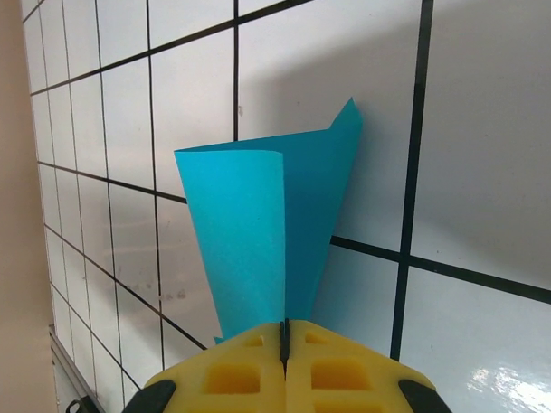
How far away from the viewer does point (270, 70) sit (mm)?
That's 169 mm.
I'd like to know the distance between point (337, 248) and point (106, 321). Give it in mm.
It comes to 346 mm.
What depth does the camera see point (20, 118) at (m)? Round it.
Maybe 0.56 m.
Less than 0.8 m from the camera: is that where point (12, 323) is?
Yes
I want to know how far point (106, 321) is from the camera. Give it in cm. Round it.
Point (106, 321) sits about 40 cm away.
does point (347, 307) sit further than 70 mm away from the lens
Yes
